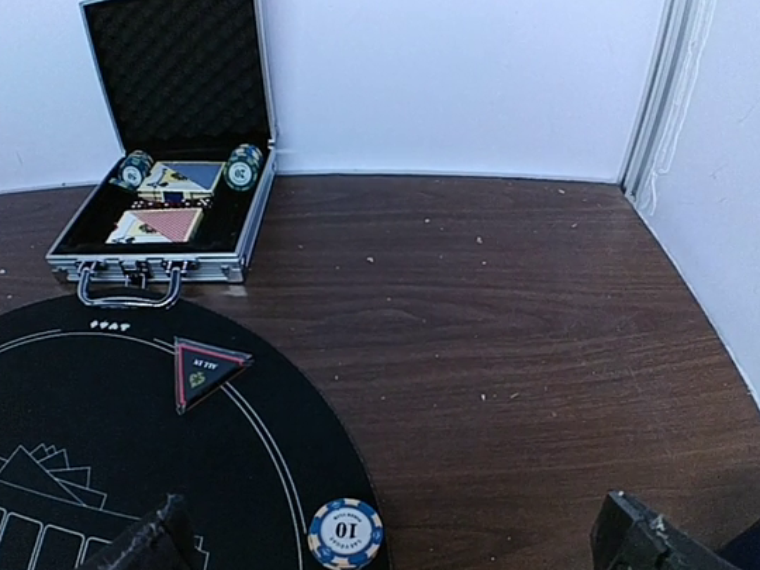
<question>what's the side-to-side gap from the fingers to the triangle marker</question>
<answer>14.0 cm to the left</answer>
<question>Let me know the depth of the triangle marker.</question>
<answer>33.2 cm</answer>
